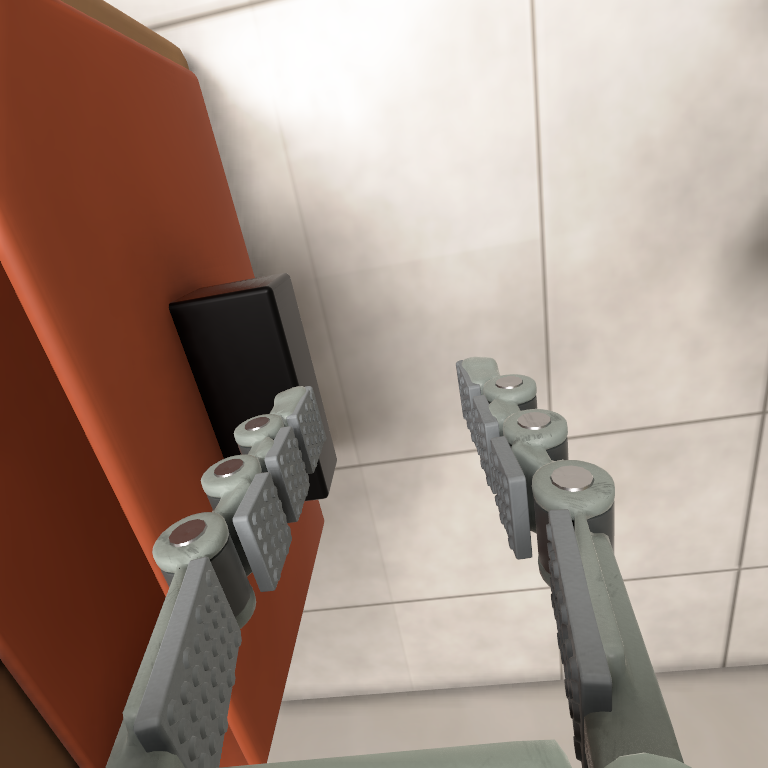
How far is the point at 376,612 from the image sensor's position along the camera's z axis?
85.5 cm

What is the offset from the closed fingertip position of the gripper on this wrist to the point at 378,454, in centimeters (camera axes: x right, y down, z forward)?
(-1.0, 9.7, 57.0)

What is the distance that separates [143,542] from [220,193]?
21.7 cm

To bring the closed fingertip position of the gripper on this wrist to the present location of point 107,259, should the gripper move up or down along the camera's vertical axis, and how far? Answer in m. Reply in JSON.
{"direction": "up", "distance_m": 0.061}

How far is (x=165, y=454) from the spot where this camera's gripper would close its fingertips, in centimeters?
10.6

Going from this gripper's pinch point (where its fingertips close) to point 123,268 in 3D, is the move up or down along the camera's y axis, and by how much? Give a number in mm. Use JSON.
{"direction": "up", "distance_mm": 60}

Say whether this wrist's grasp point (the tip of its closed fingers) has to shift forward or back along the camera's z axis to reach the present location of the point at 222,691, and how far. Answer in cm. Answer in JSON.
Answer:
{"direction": "back", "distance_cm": 6.8}

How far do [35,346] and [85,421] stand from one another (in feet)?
0.419

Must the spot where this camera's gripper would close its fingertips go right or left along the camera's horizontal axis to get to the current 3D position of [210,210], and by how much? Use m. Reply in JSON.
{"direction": "left", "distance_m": 0.105}

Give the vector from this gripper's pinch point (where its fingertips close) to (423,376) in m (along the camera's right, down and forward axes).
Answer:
(0.056, -0.024, 0.515)

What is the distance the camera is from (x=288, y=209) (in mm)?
581

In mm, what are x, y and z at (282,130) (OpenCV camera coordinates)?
(-121, -302, 546)

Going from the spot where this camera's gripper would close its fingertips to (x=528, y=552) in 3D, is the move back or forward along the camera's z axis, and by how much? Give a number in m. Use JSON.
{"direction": "back", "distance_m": 0.048}

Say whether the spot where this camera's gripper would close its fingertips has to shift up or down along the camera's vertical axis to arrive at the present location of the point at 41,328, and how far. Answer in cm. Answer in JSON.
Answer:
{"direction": "up", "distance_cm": 3.1}

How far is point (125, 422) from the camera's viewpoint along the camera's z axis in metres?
0.173

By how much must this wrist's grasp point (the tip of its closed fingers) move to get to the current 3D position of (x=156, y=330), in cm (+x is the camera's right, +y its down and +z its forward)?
(-10.1, -3.7, 5.2)

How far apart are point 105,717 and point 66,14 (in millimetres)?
339

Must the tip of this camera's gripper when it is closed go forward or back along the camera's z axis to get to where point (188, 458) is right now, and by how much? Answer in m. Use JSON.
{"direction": "forward", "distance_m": 0.062}

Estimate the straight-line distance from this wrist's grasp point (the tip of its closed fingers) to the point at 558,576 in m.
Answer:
0.082

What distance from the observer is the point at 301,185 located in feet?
1.869
